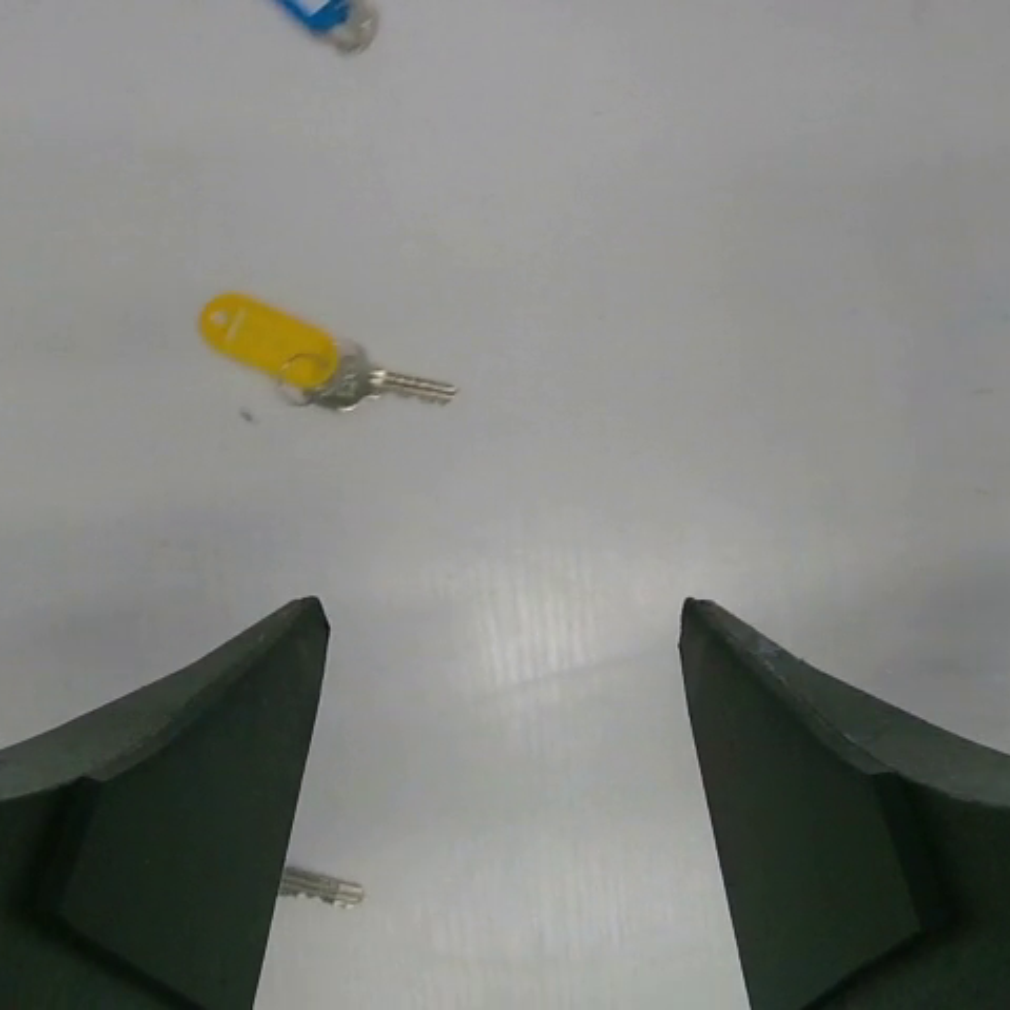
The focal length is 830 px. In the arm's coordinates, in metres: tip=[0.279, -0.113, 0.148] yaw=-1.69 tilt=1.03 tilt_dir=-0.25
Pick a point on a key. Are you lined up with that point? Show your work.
Key: pixel (297, 882)
Where the gripper would land if it went straight down: (420, 619)
Offset right in the image ~ -0.040 m
Offset up in the image ~ -0.085 m
Image right, in the arm's axes = (cos(yaw), sin(yaw)) = (cos(-1.69), sin(-1.69)) = (-0.119, -0.993)
Image up, in the arm's axes = (-sin(yaw), cos(yaw)) = (0.993, -0.119)
Move = offset right * image right + offset up * image up = -0.040 * (-0.119, -0.993) + (-0.085) * (0.993, -0.119) = (-0.080, 0.050) m
Goal = tip + move = (0.279, -0.113) + (-0.080, 0.050) = (0.199, -0.063) m
Distance to move = sqrt((-0.080)**2 + 0.050**2) = 0.094 m
Lined up (within 0.02 m)? 0.094 >= 0.02, so no
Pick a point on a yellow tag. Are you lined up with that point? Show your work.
Yellow tag: pixel (249, 331)
Where the gripper would land if it went straight down: (420, 619)
Offset right in the image ~ -0.061 m
Offset up in the image ~ 0.098 m
Image right, in the arm's axes = (cos(yaw), sin(yaw)) = (cos(-1.69), sin(-1.69)) = (-0.119, -0.993)
Image up, in the arm's axes = (-sin(yaw), cos(yaw)) = (0.993, -0.119)
Move = offset right * image right + offset up * image up = -0.061 * (-0.119, -0.993) + 0.098 * (0.993, -0.119) = (0.105, 0.049) m
Goal = tip + move = (0.279, -0.113) + (0.105, 0.049) = (0.384, -0.064) m
Distance to move = sqrt(0.105**2 + 0.049**2) = 0.116 m
Lined up (within 0.02 m)? 0.116 >= 0.02, so no
